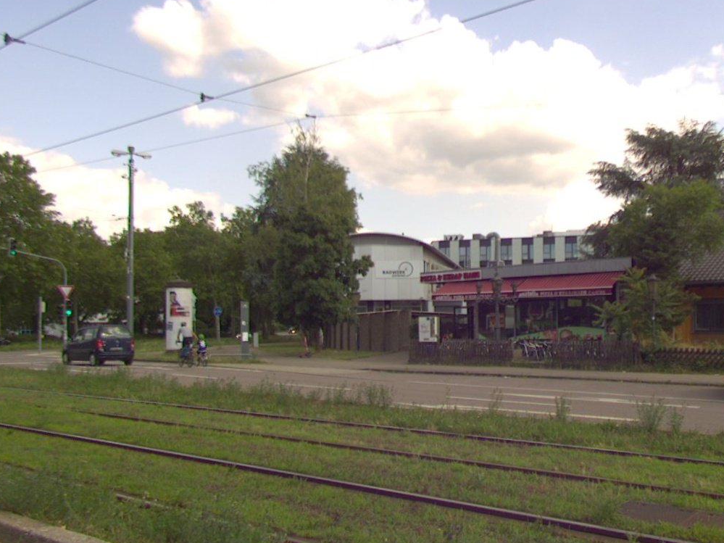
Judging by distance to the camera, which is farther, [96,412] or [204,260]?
[204,260]

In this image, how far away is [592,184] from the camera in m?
59.5

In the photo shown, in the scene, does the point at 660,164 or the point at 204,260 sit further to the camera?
the point at 204,260

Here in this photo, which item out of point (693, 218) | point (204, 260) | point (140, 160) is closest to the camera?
point (693, 218)

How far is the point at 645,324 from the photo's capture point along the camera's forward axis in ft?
79.0

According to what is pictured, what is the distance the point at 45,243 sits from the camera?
248ft

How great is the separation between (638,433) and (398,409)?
559 centimetres

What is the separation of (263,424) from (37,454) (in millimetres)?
3404

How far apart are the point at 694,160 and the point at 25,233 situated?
62.4 m

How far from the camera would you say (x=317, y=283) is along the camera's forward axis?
40039 mm

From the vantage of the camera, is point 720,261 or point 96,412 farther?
point 720,261

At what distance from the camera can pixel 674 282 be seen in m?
25.6

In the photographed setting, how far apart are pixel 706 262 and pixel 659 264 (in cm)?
566

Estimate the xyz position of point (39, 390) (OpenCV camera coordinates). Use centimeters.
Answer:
(-794, 293, 1938)

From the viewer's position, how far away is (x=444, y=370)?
27715 millimetres

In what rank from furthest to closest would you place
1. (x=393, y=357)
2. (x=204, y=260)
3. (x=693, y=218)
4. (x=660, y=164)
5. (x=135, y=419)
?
1. (x=204, y=260)
2. (x=660, y=164)
3. (x=393, y=357)
4. (x=693, y=218)
5. (x=135, y=419)

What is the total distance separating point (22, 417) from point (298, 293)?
81.3 feet

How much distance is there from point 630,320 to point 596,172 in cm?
4032

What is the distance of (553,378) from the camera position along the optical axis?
22.7m

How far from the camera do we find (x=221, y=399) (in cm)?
1493

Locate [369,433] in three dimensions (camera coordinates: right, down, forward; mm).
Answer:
(135, 2273, 10411)

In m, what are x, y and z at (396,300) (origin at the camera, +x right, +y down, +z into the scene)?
(3.20, 2.49, 64.22)

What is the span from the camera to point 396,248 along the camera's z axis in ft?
213
